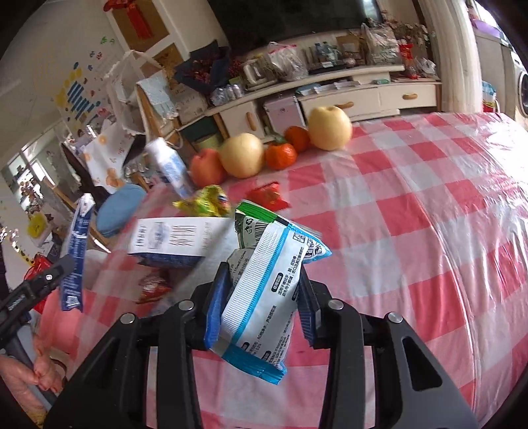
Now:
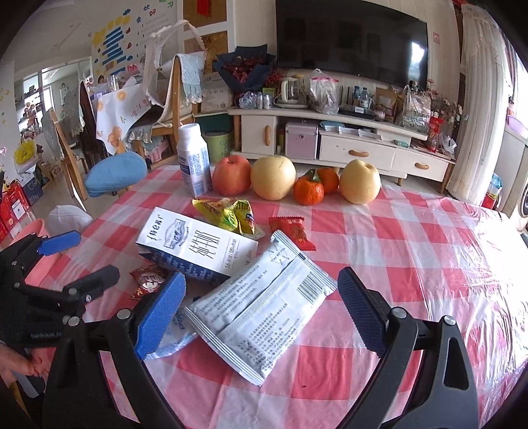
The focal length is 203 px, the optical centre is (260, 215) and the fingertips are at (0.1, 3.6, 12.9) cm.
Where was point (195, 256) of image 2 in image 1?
[175, 248]
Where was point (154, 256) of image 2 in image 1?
[146, 260]
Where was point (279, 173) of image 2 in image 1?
[242, 149]
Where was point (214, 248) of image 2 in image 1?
[191, 236]
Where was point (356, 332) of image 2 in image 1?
[351, 280]
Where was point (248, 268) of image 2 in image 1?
[218, 244]
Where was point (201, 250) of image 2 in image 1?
[180, 242]
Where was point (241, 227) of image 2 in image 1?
[218, 210]
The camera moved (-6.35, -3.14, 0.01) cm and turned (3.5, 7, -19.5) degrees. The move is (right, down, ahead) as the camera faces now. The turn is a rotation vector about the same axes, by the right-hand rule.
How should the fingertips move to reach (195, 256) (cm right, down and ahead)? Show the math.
Match in image 1: (175, 248)
Lens distortion: too large to triangulate
Depth by eye ≈ 19.9 cm
Right of the camera ≈ -6.8 cm
Down from the camera ≈ 4.2 cm
Offset = (right, down, depth) - fingertips = (-6.8, 4.2, 19.9) - (0.1, 3.6, 12.9) = (-6.9, 0.6, 7.0) cm
Between the fingers? no
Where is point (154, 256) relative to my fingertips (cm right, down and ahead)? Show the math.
Match in image 1: (146, 260)
Lens distortion: too large to triangulate
Depth by eye ≈ 19.2 cm
Right of the camera ≈ -11.3 cm
Down from the camera ≈ 4.4 cm
Offset = (right, down, depth) - fingertips = (-11.3, 4.4, 19.2) - (0.1, 3.6, 12.9) = (-11.4, 0.8, 6.3) cm
Between the fingers? no
